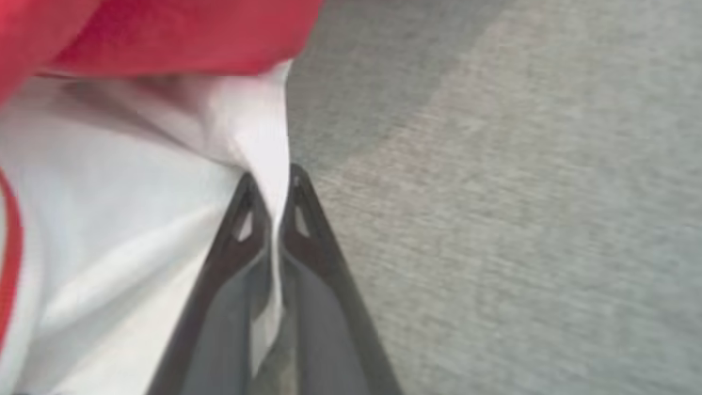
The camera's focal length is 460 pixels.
Q: How far is the surface at <642, 155> from where the picture was taken, in centimeters?
A: 12.2 cm
Q: Need the closer of the surface at <667, 111> and the surface at <660, 349> to the camera.
A: The surface at <660, 349>
Q: i need the depth for the surface at <503, 256>
(in centimeters)
A: 10.9 cm
Q: Give me the range from the camera to the surface at <518, 323>. (in centimeters)
A: 10.3 cm
Q: Compute the norm of the vector from the surface at <541, 382> to the surface at <642, 155>. (in centimeters)
A: 6.0 cm
Q: ok so the surface at <691, 75> and the surface at <541, 382>, which one is further away from the camera in this shot
A: The surface at <691, 75>
Q: Now find how far the surface at <691, 75> is from the surface at <660, 349>. (in centimeters)
A: 7.6 cm
Q: The surface at <503, 256> to the surface at <667, 111>, how far, in centimeters?
A: 6.1 cm
